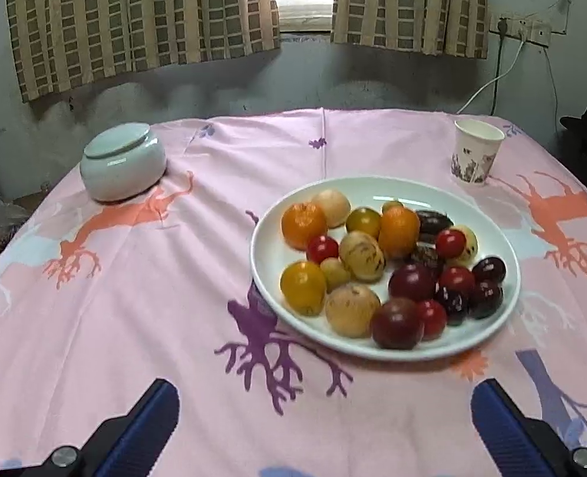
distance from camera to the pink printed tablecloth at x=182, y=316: 0.313 metres
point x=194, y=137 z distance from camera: 0.643 metres
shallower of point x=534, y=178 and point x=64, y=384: point x=64, y=384
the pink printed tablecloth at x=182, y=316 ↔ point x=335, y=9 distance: 0.906 metres
